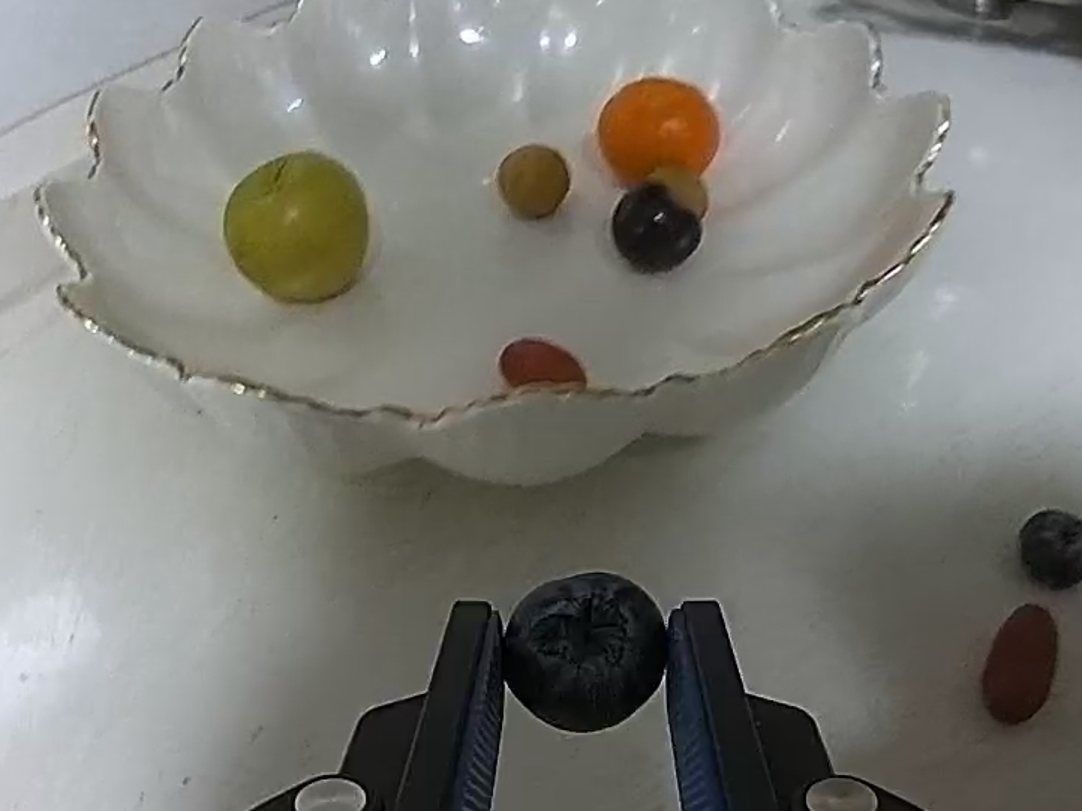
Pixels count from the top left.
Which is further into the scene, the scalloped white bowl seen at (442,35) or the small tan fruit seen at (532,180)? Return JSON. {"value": "scalloped white bowl"}
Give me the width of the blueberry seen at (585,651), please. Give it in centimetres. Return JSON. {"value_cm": 2.2}
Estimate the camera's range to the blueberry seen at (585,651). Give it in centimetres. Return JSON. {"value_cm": 11.4}
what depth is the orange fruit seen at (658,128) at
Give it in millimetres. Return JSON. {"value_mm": 321}
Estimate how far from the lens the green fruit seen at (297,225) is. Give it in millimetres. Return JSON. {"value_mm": 271}
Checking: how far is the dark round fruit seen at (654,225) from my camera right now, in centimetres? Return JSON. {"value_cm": 29.2}
